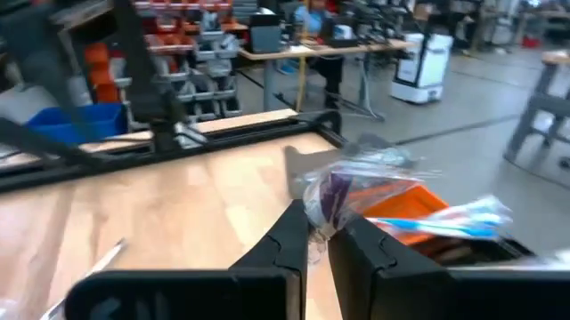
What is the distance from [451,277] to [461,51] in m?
6.334

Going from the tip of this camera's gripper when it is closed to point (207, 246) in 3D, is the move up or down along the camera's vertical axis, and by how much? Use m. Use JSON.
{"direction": "down", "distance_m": 0.104}

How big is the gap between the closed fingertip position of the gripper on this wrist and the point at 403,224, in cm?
30.8

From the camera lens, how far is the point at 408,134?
2752mm

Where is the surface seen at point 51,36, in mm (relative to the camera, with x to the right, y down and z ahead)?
(-140, -74, 169)

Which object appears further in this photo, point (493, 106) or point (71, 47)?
point (493, 106)

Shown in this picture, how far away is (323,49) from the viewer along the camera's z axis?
2377 mm

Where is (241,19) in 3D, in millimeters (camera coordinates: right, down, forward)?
(-331, -1059, 2129)

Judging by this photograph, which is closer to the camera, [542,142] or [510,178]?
[510,178]

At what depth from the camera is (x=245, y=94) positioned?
11.672 feet

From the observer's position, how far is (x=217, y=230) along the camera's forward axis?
0.441 m

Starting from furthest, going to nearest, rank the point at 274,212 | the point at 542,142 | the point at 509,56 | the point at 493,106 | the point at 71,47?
1. the point at 509,56
2. the point at 493,106
3. the point at 542,142
4. the point at 274,212
5. the point at 71,47

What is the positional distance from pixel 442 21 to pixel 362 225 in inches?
152.84

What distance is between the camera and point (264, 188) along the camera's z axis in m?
0.540

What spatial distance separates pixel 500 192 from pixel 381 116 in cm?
144.7

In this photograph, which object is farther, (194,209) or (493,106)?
(493,106)

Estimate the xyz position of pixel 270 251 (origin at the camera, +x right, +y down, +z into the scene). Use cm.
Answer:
(-0.4, 2.0, 6.6)

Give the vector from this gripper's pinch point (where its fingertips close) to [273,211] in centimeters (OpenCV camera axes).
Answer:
(-3.1, 6.4, 37.2)

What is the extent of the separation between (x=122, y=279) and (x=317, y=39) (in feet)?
9.375

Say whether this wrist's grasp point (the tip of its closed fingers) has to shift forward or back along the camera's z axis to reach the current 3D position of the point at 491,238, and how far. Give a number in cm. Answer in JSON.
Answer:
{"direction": "forward", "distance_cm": 21.0}

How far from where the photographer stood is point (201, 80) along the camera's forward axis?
7.045 ft

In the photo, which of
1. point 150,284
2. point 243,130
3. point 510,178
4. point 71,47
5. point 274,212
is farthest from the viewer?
point 510,178

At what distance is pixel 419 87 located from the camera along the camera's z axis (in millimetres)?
3436

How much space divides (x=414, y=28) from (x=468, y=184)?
2295mm

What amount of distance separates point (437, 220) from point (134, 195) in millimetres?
492

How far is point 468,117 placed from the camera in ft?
10.370

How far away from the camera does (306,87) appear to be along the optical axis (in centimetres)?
363.8
